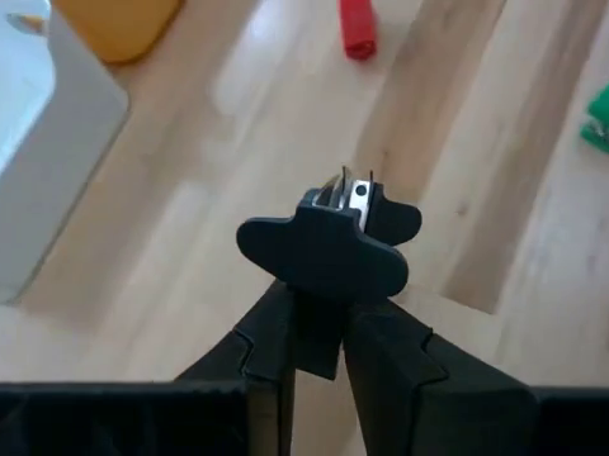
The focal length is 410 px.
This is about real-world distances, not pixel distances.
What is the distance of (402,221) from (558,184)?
9.4 cm

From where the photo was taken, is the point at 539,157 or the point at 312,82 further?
the point at 312,82

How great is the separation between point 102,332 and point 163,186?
95mm

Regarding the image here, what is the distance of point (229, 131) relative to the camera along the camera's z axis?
0.26 meters

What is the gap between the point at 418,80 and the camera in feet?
0.72

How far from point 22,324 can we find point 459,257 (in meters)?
0.27

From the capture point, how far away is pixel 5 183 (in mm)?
231

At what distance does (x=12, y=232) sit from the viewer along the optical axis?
243 mm

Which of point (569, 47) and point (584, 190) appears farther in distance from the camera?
point (569, 47)

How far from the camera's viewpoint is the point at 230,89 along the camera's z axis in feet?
0.89

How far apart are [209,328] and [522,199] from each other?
0.16 metres

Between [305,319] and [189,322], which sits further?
[189,322]

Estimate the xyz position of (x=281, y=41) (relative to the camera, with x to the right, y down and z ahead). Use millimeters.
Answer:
(-16, -123, 270)

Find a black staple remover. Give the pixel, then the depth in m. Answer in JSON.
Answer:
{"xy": [329, 241], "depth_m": 0.087}

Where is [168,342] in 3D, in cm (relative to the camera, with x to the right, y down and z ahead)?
(-7.2, 6.1, 21.1)

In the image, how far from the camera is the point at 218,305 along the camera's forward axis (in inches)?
8.25

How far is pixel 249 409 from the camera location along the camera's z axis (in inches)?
1.35

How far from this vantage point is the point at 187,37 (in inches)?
12.17
